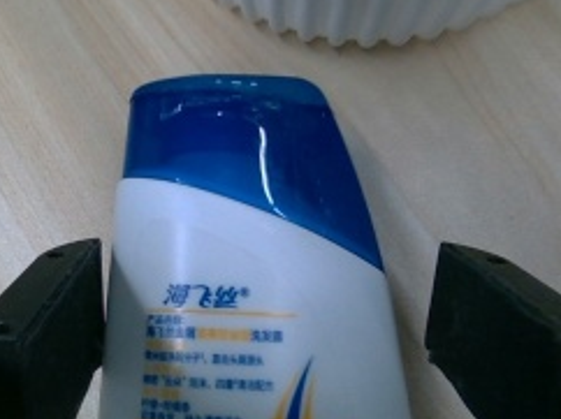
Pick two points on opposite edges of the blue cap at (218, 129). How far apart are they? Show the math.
Actual span ≈ 4.7 cm
Opposite edges: (133, 99), (356, 179)
Span in pixels = √((356 − 133)² + (179 − 99)²) = 237 px
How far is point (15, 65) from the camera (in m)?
0.138
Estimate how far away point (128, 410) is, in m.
0.087
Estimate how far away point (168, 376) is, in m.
0.085
